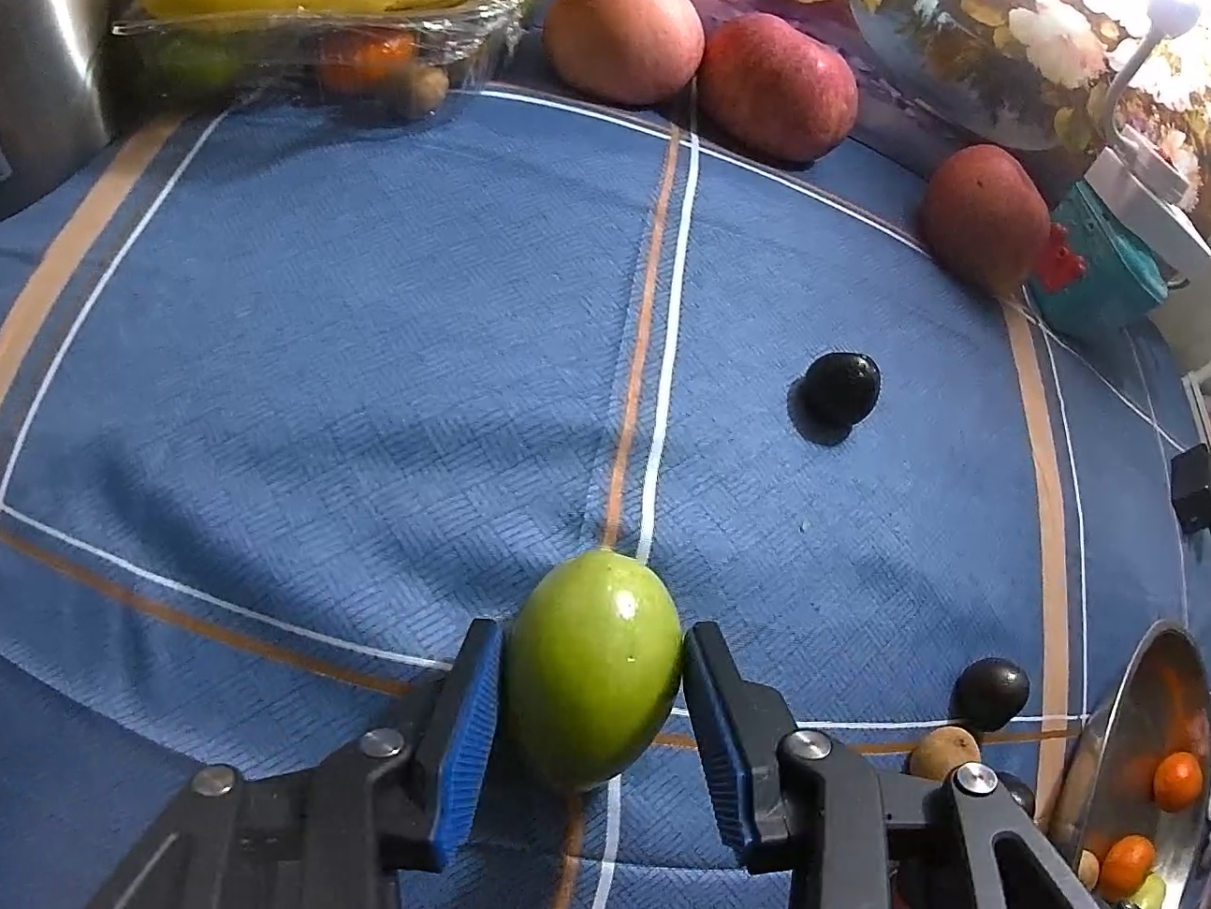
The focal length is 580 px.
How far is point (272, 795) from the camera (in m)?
0.067
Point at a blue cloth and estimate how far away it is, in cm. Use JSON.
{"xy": [314, 409], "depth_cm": 14.3}
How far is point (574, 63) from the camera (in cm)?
19.9
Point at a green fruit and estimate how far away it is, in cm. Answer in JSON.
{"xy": [595, 637], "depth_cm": 10.8}
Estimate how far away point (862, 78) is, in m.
0.235
